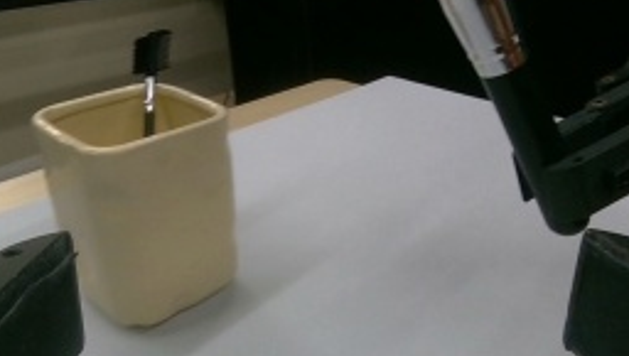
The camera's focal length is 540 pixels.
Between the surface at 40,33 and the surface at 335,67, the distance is 80 centimetres.
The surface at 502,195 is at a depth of 43 centimetres.
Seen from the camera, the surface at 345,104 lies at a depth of 61 centimetres.
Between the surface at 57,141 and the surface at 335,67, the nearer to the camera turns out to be the surface at 57,141.
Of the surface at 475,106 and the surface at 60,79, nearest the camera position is the surface at 475,106.
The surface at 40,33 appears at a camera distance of 139 centimetres.
